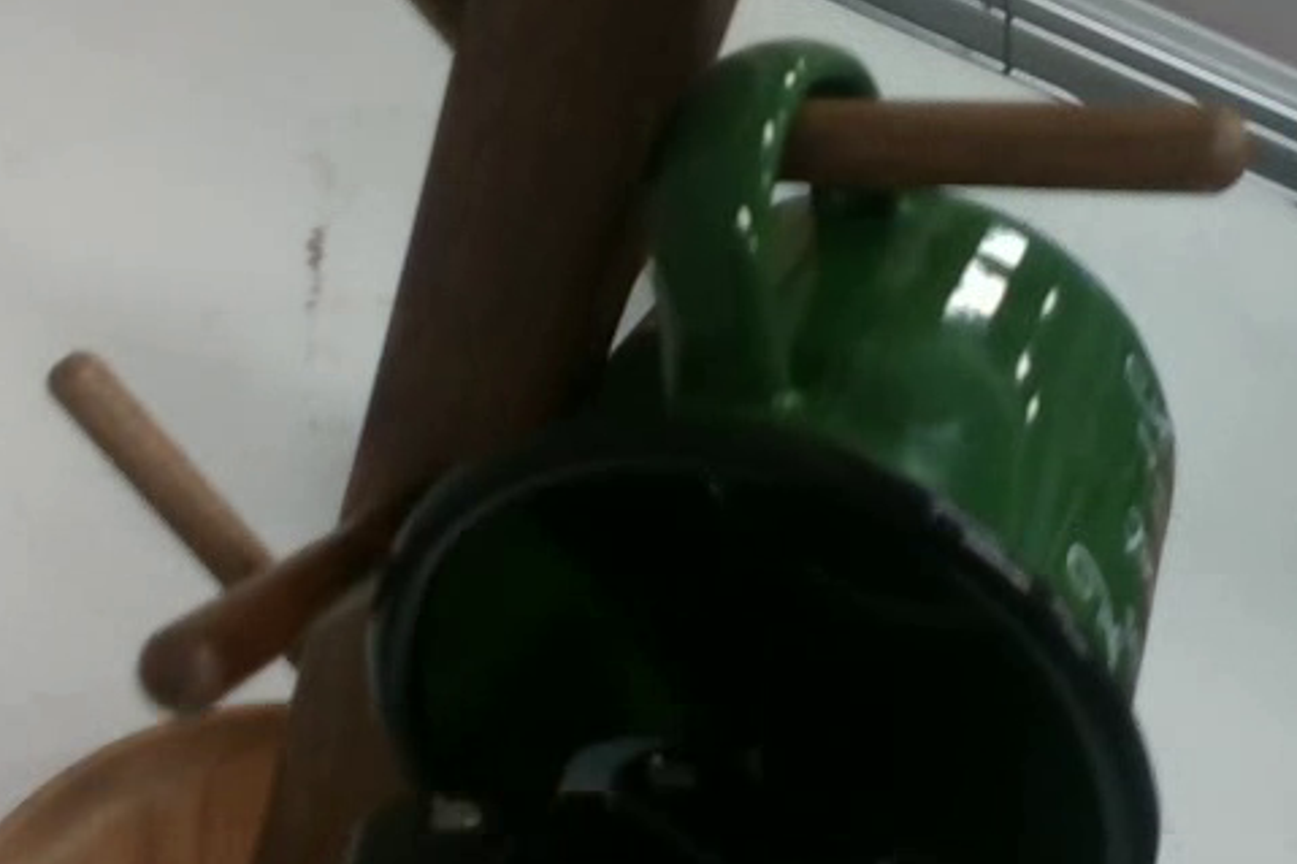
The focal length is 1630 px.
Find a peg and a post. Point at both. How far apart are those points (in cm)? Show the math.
Peg: at (1024, 139), depth: about 16.6 cm
Post: at (607, 31), depth: about 17.0 cm
Gap in the image plane: about 4.4 cm
Depth gap = 17.0 - 16.6 = 0.4 cm
Total distance = sqrt(gap in the image plane^2 + depth gap^2) = sqrt(4.4^2 + 0.4^2) = 4.4 cm
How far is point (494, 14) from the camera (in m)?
0.173
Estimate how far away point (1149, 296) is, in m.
0.701
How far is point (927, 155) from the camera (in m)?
0.171
